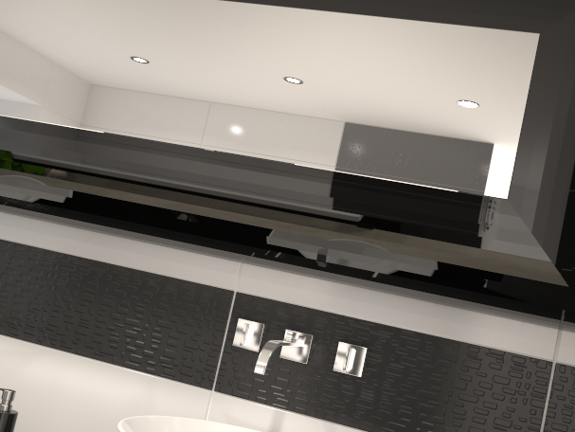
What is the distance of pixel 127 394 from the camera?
2.37 metres

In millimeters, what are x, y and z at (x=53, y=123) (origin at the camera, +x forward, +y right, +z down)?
(2276, -632, -249)

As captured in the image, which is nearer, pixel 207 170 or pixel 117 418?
pixel 207 170

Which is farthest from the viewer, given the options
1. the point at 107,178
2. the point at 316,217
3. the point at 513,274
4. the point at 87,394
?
the point at 87,394

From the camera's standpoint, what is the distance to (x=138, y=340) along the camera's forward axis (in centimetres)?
238

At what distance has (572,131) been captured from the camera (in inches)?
74.2

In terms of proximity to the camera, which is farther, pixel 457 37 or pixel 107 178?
pixel 107 178

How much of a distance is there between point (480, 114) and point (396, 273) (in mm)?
425

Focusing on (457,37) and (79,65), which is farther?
(79,65)

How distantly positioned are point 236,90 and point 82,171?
0.48 m

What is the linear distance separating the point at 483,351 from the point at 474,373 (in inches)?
2.3

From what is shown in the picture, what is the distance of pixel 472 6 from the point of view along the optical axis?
6.52 ft

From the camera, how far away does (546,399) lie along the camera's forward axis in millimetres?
2040

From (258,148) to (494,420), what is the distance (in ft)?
2.93

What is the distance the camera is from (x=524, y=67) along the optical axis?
1.92m

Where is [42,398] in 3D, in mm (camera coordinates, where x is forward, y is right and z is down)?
(2448, -713, 530)

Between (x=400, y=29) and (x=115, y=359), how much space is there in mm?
1208

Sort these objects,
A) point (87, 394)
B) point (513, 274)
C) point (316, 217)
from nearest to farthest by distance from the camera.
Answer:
point (513, 274)
point (316, 217)
point (87, 394)

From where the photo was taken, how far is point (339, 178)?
202 centimetres

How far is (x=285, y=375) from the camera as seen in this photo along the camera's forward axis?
88.2 inches

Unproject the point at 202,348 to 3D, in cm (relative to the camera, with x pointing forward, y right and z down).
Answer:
(232, -24, 37)

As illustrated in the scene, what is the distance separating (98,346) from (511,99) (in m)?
1.34

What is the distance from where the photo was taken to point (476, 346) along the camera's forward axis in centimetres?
211
